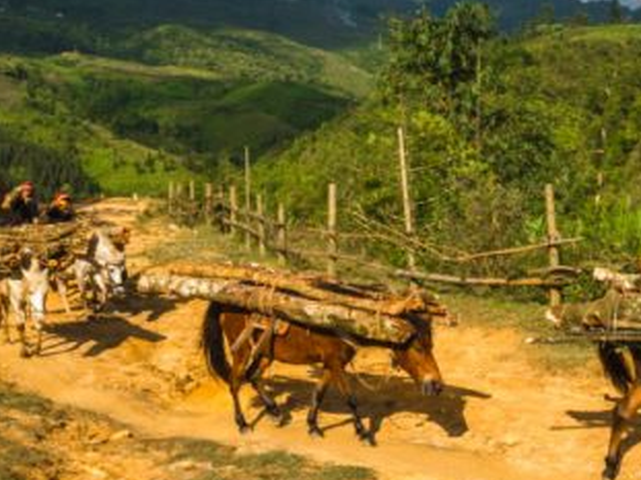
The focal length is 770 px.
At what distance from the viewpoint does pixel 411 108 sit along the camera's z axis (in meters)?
25.5

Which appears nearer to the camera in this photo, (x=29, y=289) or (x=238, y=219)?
(x=29, y=289)

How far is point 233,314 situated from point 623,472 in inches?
200

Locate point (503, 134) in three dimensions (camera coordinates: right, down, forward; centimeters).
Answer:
(609, -347, 2464)

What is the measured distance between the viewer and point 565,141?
27.9 meters

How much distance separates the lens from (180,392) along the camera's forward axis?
38.4ft

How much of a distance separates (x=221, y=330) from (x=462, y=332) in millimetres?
4787

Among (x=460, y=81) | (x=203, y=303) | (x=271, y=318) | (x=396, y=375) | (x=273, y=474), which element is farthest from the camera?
(x=460, y=81)

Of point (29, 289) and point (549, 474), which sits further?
point (29, 289)

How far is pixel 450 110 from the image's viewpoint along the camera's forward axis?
24.9 m

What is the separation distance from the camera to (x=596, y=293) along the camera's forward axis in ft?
46.3

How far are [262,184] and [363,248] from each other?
33782 millimetres

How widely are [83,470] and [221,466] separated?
142 centimetres

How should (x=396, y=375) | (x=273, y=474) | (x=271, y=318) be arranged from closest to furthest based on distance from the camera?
(x=273, y=474), (x=271, y=318), (x=396, y=375)

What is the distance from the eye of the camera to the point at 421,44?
25.0 m

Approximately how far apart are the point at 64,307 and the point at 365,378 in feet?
22.9

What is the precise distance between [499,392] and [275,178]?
4771 cm

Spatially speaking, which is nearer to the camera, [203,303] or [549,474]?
[549,474]

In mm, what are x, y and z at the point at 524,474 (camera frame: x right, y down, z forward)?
(2251, 2538, 8446)

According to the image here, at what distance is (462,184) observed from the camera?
63.3ft

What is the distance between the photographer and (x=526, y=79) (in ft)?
85.6

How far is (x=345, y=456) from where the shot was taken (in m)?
8.99

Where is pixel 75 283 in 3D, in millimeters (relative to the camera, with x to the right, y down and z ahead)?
(-4310, 713, 14748)
